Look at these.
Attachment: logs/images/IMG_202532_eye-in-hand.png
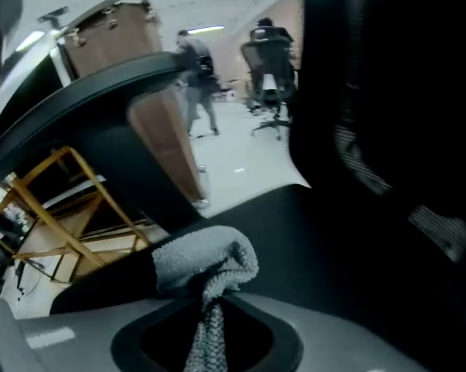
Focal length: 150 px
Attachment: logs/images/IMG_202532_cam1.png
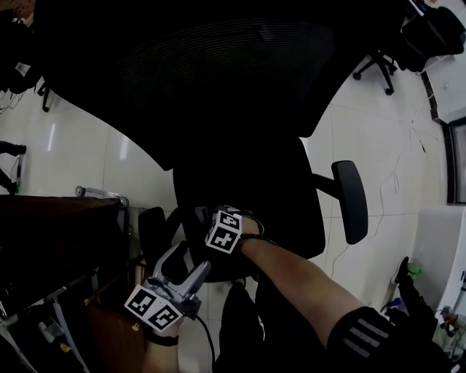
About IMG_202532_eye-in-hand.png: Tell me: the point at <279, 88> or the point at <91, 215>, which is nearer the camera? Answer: the point at <91, 215>
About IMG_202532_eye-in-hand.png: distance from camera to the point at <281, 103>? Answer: approximately 158.3 centimeters
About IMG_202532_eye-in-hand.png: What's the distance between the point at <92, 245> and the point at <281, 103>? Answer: approximately 210.6 centimeters
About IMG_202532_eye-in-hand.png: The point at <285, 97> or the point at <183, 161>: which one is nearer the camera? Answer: the point at <183, 161>
